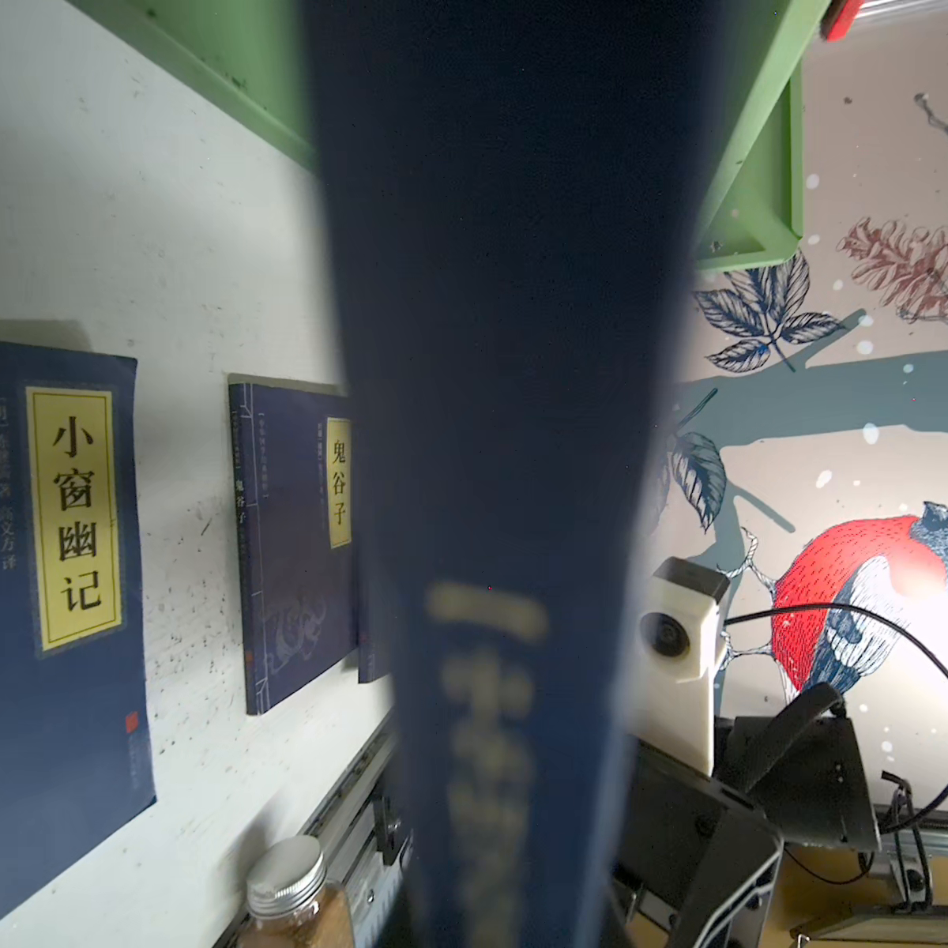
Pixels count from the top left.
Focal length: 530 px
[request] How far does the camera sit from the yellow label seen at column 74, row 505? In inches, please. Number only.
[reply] 8.2
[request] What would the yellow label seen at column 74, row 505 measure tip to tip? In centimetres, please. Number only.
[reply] 9.1
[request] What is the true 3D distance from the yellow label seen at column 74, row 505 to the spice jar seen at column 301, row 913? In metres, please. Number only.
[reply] 0.207
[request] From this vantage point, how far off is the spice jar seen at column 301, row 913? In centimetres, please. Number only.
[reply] 6.2
